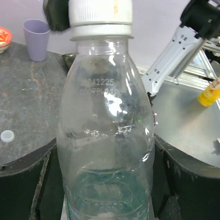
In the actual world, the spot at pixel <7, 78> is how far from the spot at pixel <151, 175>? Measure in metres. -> ~0.631 m
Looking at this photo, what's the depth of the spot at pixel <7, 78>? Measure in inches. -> ~23.5 in
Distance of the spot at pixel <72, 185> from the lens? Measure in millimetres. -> ~92 mm
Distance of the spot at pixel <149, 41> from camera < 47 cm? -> no
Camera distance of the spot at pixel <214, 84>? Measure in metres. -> ~0.738 m
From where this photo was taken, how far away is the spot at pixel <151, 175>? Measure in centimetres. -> ~10.6 cm
